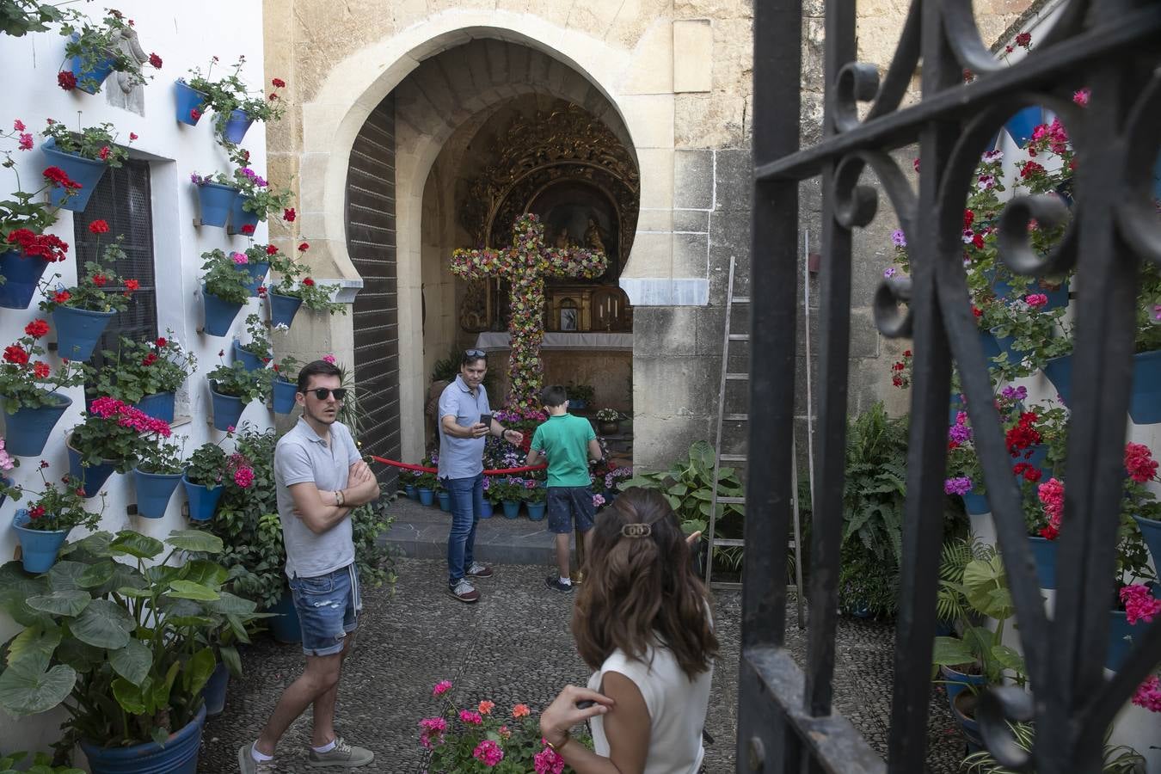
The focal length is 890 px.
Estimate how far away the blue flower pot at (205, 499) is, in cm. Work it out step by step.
Edges: (183, 476), (210, 520)
Actual size ≈ 27.9 cm
Size in pixels = √((210 - 183)² + (520 - 476)²) = 52 px
Distance = focal length × actual size / size in pixels = 890 × 27.9 / 52 = 477.5 cm
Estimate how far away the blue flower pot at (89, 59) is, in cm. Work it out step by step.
Edges: (92, 32), (92, 94)
Actual size ≈ 27.6 cm
Size in pixels = 94 - 32 = 62 px
Distance = focal length × actual size / size in pixels = 890 × 27.6 / 62 = 396.2 cm
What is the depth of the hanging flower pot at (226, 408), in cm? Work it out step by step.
Edges: (215, 381), (215, 429)
Actual size ≈ 27.9 cm
Size in pixels = 429 - 381 = 48 px
Distance = focal length × actual size / size in pixels = 890 × 27.9 / 48 = 517.3 cm
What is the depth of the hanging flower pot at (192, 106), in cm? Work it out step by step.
Edges: (186, 82), (186, 124)
Actual size ≈ 23.5 cm
Size in pixels = 124 - 82 = 42 px
Distance = focal length × actual size / size in pixels = 890 × 23.5 / 42 = 498.0 cm
